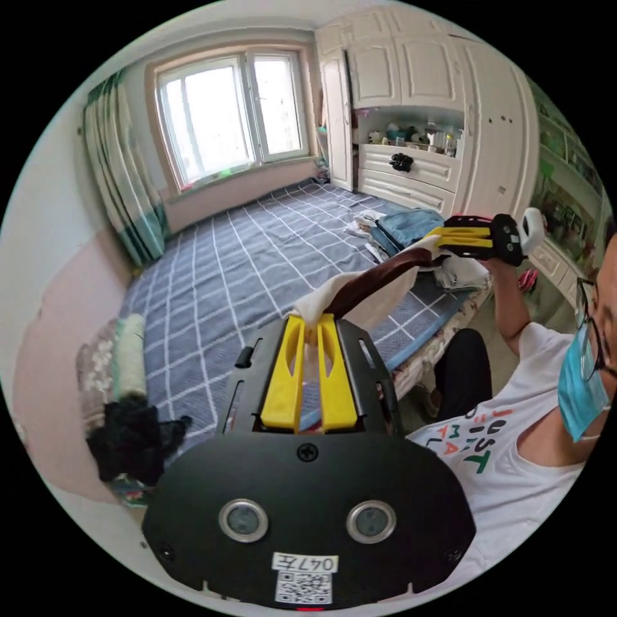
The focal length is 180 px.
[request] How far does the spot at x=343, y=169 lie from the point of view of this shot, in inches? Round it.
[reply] 53
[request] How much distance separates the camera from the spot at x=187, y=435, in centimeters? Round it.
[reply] 40
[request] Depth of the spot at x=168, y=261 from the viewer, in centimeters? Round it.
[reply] 106
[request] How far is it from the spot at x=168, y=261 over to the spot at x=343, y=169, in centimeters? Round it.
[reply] 168
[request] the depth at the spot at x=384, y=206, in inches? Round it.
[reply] 50
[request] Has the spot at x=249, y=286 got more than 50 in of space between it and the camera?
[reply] No.
